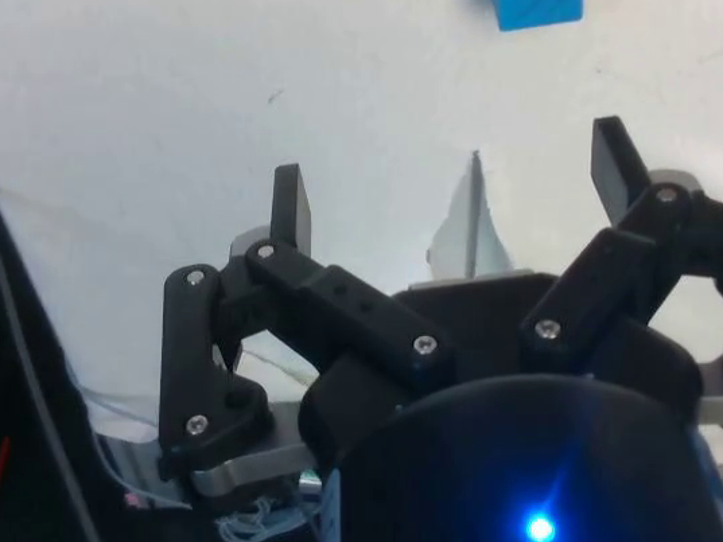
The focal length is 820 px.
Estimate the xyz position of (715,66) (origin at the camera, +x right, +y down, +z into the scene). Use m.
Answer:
(0.241, -0.139, 0.568)

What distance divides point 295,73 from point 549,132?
191 mm

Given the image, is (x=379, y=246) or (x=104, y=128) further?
(x=379, y=246)

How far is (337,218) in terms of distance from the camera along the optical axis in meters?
0.664

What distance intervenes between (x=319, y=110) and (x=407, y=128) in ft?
0.216

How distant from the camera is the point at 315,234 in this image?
2.219ft

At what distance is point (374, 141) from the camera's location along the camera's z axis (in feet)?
2.009

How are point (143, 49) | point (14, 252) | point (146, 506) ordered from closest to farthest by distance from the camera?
point (143, 49) < point (14, 252) < point (146, 506)

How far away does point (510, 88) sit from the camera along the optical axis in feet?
1.905

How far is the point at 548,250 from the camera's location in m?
0.686

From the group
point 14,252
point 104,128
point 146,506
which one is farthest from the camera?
point 146,506

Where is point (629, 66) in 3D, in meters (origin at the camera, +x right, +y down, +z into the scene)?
(0.183, -0.140, 0.568)

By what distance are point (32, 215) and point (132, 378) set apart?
0.213 meters

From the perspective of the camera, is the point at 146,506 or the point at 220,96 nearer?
the point at 220,96

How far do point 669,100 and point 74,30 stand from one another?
41.4cm

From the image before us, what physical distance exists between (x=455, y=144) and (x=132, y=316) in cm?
34.1

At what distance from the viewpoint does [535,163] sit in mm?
625

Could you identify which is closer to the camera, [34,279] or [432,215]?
[432,215]

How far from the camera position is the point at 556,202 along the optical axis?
650 mm

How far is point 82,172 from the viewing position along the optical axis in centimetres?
63.8

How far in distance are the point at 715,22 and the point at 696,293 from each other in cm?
25.8

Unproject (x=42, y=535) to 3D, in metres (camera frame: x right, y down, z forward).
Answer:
(-0.401, 0.333, 1.027)

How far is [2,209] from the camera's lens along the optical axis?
666mm
